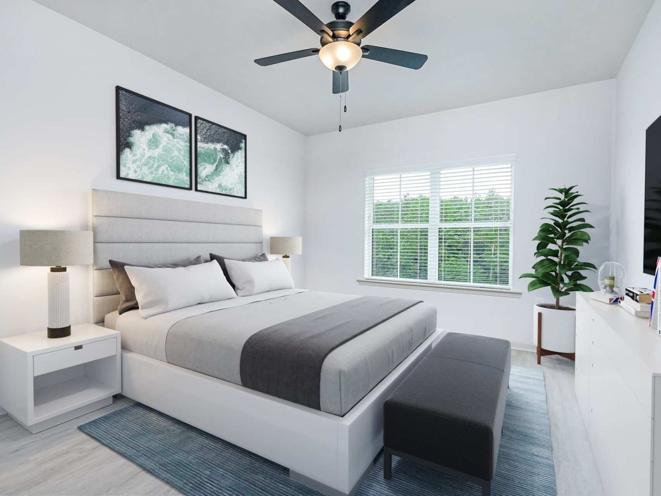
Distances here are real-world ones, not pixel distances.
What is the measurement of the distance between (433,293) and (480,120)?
6.75ft

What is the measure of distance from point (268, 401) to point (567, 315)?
2799 millimetres

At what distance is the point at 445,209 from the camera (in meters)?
4.15

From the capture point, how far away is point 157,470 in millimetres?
1685

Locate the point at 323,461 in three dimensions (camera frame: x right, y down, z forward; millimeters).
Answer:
(-29, 928, 1507)

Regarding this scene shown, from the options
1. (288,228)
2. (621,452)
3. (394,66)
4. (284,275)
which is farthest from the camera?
(288,228)

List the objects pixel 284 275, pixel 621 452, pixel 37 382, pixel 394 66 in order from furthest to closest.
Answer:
pixel 284 275 → pixel 394 66 → pixel 37 382 → pixel 621 452

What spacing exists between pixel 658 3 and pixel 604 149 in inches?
56.2

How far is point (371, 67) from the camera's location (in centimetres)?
312

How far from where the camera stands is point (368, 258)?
15.4ft

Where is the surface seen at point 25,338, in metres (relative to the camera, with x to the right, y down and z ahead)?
(-1.94, 0.58, 2.23)

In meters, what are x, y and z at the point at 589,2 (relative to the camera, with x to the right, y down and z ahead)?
(1.69, -1.60, 2.24)

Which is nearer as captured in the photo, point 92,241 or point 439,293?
point 92,241

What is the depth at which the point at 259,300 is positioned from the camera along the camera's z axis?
117 inches

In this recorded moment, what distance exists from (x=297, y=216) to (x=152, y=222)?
2278 millimetres

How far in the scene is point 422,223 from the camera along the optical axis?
432 centimetres

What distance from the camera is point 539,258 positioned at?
3.63m

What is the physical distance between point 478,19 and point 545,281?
2.28m

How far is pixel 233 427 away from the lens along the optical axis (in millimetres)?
1816

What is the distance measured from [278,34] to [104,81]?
4.68 feet

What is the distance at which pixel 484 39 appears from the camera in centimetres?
267

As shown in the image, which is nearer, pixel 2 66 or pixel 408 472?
pixel 408 472

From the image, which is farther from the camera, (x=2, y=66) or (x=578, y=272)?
(x=578, y=272)
